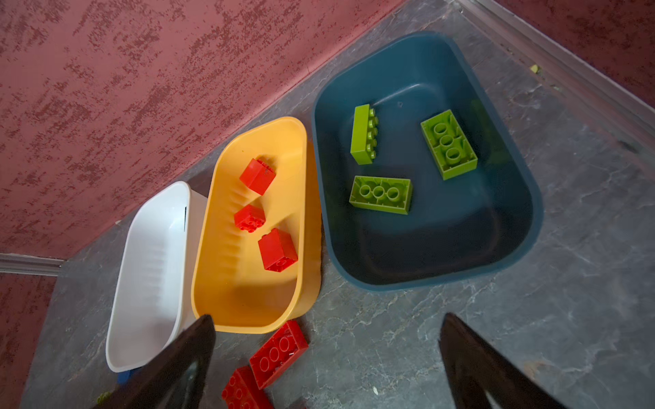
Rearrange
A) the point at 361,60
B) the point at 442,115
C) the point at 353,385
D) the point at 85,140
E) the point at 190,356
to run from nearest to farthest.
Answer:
the point at 190,356 → the point at 353,385 → the point at 442,115 → the point at 361,60 → the point at 85,140

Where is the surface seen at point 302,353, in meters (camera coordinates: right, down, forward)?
(-0.024, 0.163, 0.258)

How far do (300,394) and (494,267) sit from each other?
23.0 centimetres

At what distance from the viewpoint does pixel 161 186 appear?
22.88 inches

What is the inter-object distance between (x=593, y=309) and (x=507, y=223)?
0.08 m

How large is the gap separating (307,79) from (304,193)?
262 mm

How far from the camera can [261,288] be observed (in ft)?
1.03

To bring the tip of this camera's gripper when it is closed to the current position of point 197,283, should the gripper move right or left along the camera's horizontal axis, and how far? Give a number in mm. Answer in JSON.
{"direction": "left", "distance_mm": 157}

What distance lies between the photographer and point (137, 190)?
567 mm

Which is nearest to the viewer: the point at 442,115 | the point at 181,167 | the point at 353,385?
the point at 353,385

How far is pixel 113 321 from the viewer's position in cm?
34.4

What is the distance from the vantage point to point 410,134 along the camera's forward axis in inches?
11.17

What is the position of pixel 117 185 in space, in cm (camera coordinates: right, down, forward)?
(-48.2, -2.9, 53.8)

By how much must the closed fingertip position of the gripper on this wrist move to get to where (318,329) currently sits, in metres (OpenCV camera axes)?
(-0.005, 0.090, 0.169)

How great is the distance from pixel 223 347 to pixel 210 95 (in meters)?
0.40

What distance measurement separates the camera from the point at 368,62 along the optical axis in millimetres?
277

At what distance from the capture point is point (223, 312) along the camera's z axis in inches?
11.30

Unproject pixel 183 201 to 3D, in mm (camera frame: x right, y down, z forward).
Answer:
(-257, 5, 421)

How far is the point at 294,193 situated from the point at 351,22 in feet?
0.99

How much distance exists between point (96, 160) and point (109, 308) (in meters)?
0.29

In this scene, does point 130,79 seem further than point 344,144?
Yes

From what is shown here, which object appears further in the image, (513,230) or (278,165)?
(278,165)

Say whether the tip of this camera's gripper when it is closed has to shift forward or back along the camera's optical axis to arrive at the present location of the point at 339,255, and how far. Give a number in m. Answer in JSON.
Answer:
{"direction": "forward", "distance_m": 0.125}

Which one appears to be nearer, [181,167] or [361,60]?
[361,60]

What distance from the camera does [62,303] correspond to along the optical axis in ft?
1.94

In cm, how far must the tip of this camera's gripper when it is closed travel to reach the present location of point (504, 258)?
13.6

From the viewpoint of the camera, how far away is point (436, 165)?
0.26 metres
